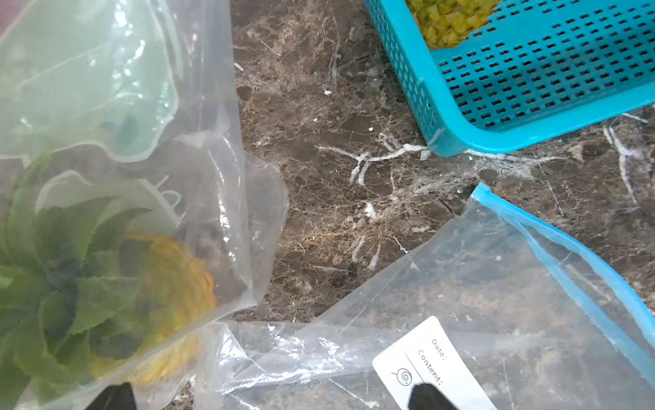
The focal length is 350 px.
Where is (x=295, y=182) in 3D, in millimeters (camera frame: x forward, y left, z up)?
(339, 34, 20)

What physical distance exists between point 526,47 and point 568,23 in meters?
0.056

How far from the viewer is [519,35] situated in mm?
399

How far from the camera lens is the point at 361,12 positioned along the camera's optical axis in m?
0.394

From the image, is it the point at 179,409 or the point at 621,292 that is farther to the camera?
the point at 621,292

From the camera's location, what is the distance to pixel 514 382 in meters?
0.316

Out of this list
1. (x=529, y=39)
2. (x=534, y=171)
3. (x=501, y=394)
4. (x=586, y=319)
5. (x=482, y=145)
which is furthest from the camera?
(x=529, y=39)

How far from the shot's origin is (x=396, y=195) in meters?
0.345

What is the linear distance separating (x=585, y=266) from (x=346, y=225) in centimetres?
20.4

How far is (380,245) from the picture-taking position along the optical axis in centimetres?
33.2

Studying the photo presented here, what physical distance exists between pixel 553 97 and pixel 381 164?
17.7 centimetres

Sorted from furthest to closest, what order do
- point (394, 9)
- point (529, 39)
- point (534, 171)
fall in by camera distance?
point (529, 39) > point (534, 171) > point (394, 9)

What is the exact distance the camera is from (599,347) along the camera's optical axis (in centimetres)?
33.0

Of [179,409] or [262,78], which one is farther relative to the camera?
[262,78]

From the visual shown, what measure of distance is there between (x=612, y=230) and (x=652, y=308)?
2.53 inches

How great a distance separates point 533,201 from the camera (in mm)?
357

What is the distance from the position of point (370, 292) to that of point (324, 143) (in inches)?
5.44

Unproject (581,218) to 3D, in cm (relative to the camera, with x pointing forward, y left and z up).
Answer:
(35.7, -21.9, -1.1)

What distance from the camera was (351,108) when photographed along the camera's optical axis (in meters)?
0.364

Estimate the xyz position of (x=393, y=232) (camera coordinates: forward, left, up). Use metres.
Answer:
(0.337, -0.056, -0.023)

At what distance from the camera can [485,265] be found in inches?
13.29

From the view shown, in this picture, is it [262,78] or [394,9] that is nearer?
[394,9]

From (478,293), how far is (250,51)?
31.0cm
